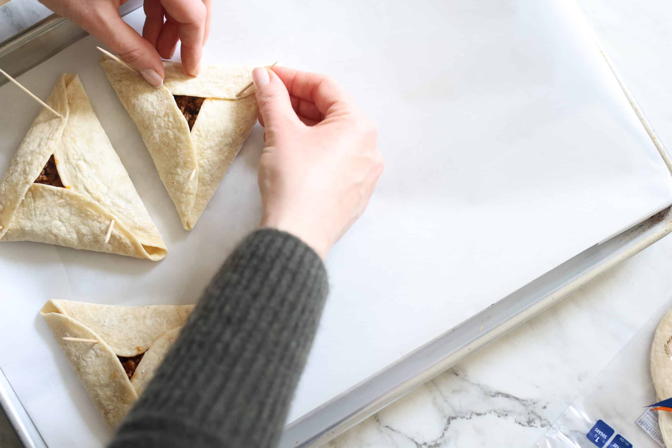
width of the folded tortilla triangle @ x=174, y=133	11.4 cm
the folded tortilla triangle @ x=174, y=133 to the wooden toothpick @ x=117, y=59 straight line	7.2 cm
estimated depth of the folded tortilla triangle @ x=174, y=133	47.5 cm
